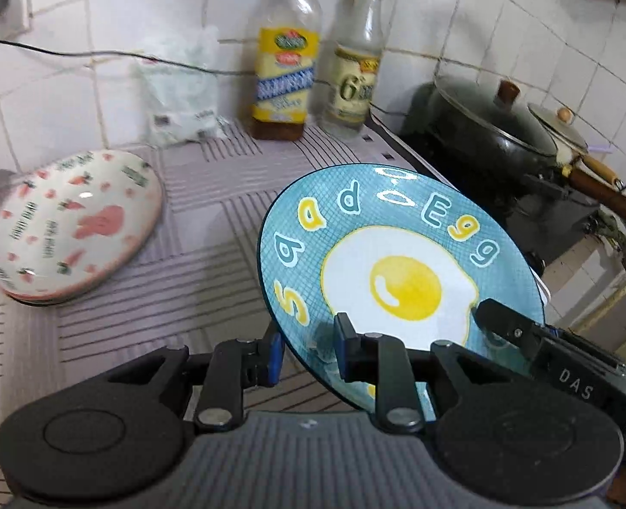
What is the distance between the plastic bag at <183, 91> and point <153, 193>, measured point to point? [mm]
154 millimeters
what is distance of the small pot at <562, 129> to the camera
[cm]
59 centimeters
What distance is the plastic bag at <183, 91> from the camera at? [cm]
34 centimeters
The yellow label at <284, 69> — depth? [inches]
14 inches
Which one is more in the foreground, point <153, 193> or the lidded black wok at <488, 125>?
Point <153, 193>
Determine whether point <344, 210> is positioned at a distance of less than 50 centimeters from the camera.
Yes
